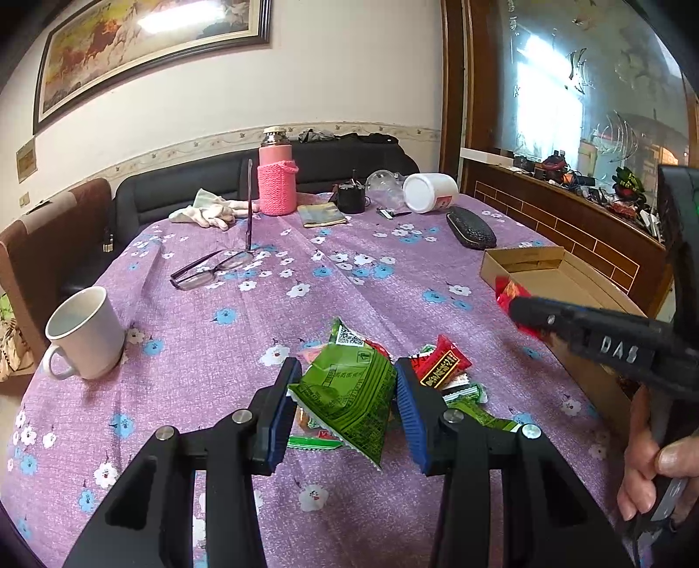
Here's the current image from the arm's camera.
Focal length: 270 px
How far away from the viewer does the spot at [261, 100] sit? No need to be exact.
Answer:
Approx. 1.2 metres.
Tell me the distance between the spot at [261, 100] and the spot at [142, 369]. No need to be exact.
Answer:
Approx. 1.7 metres.
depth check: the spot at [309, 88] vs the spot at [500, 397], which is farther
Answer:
The spot at [309, 88].
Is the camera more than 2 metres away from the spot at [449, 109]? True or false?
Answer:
False.
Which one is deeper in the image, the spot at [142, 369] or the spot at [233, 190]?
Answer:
The spot at [233, 190].
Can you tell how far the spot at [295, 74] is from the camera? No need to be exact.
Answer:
Approx. 1.2 metres.
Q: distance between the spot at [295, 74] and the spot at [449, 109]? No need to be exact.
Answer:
Approx. 1.0 metres.
